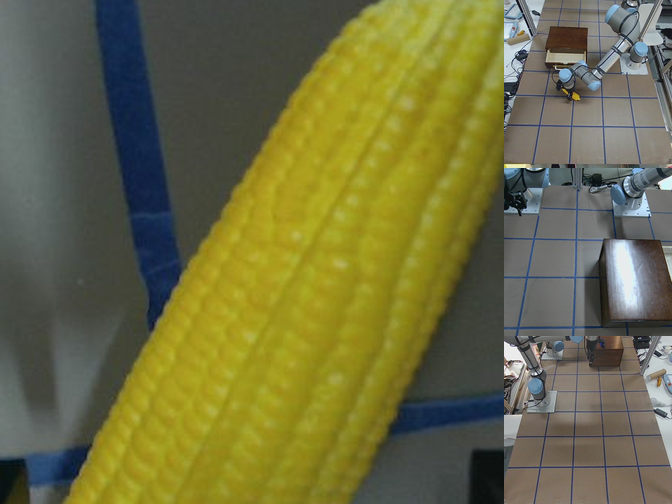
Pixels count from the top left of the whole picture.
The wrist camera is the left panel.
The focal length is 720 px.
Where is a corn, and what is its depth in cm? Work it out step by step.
Position in the image: (369, 241)
Opposite edges: (224, 210), (437, 322)
Apparent size = sqrt((437 - 224)^2 + (322 - 210)^2) = 241 px
Actual size ≈ 4.6 cm
Distance from the camera = focal length * actual size / apparent size = 720 * 4.6 / 241 = 13.7 cm
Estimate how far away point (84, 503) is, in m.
0.151
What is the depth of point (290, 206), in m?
0.133
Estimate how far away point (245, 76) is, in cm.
16.3
